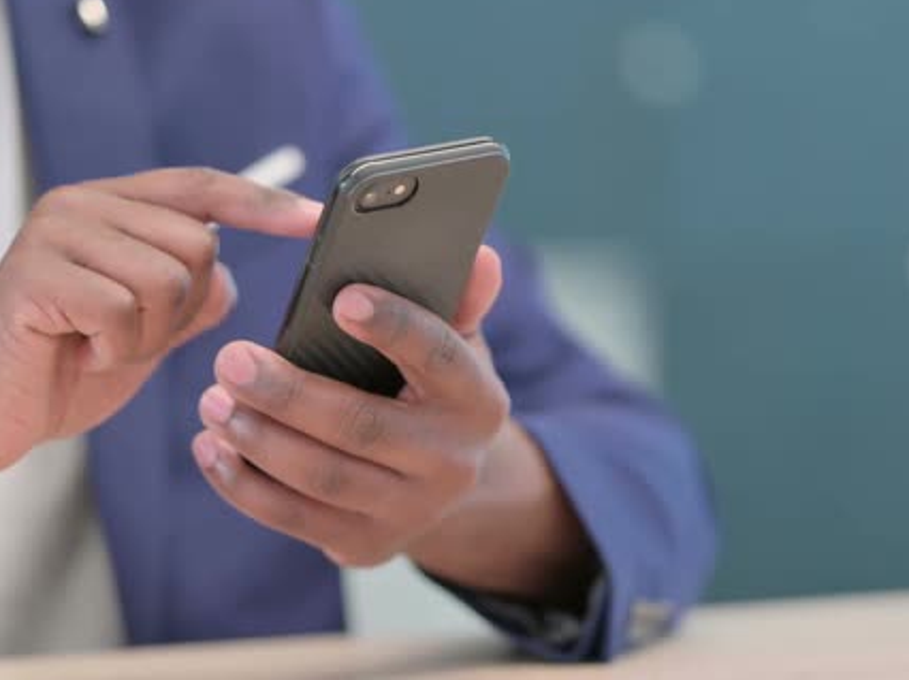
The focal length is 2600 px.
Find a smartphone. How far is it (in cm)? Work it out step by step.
Position in the image: (393, 250)
Endpoints: (301, 367), (481, 137)
Size in the image = √((481 - 301)² + (367 - 137)²) = 292 px
Physical size ≈ 11.3 cm
Distance from the camera = focal length × physical size / size in the image = 2600 × 11.3 / 292 = 100.6 cm
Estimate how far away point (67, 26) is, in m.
1.313
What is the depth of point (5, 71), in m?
1.342
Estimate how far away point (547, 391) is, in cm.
140.4
